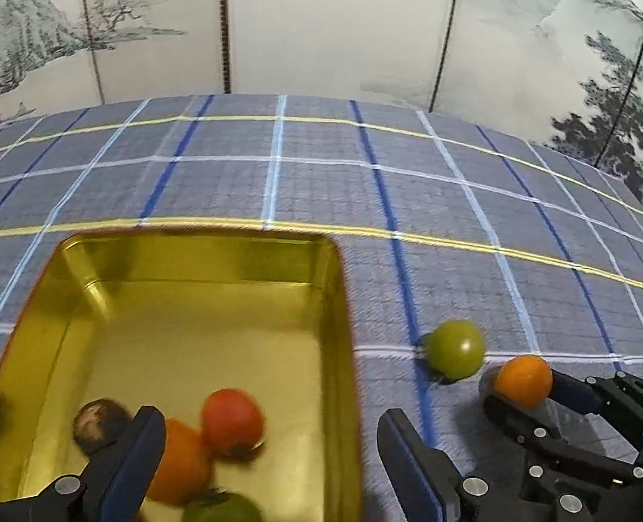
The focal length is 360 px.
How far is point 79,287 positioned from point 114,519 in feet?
0.635

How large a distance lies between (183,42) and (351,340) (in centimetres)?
87.3

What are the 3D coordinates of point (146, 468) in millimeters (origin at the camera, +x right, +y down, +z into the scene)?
(-47, 56, 79)

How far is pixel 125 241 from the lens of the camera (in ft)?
0.651

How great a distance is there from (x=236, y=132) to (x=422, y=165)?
0.214 metres

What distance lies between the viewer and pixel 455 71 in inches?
29.22

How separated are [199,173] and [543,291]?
1.097 ft

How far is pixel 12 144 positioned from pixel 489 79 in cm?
97.1

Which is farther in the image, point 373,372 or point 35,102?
point 35,102

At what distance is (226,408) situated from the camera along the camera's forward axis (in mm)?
150

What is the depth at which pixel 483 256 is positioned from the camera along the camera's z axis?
0.969ft

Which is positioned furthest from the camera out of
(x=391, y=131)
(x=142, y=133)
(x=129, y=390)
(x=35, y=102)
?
(x=35, y=102)

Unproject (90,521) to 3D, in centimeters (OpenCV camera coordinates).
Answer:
(-4.7, 5.4, 4.9)

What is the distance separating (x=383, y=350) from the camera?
21.6 cm

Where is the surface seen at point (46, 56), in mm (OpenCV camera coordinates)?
(-810, -701, 757)

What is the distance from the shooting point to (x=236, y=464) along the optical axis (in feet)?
0.512

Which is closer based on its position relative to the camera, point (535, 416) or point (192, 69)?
point (535, 416)

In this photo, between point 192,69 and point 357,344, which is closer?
point 357,344

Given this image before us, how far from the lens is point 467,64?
72.2cm

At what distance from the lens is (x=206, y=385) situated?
18.4cm

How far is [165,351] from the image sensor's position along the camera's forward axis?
194 millimetres

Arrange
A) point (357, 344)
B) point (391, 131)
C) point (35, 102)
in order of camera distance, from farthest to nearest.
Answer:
point (35, 102) > point (391, 131) > point (357, 344)

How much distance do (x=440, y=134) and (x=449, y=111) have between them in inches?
17.21
